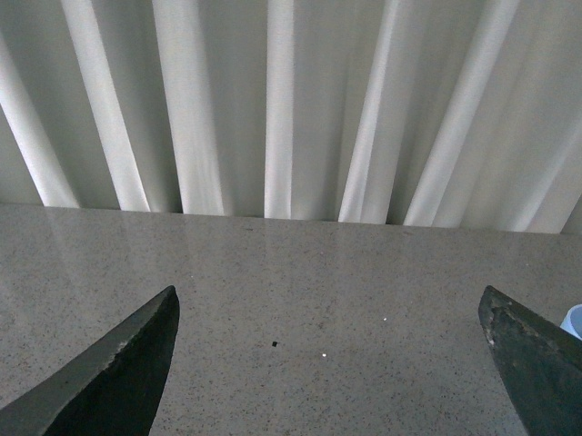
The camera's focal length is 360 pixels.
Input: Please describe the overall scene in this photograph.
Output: Two dark gripper fingers reach in from the lower left and lower right over a mostly empty, speckled grey surface. Pale hanging fabric with vertical folds fills the background. A light blue and white rounded object is partly visible at the right edge.
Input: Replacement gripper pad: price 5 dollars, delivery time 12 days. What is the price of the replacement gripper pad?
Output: The replacement gripper pad costs 5 dollars.
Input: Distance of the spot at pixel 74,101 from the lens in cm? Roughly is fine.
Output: 59
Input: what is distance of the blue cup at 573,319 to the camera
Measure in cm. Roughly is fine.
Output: 35
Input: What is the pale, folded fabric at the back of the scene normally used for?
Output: Hanging fabric of this kind is normally used to cover a window or screen off an area.
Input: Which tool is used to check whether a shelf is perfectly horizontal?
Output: A spirit level
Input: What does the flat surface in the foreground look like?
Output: It is a plain grey surface with small dark and light specks.
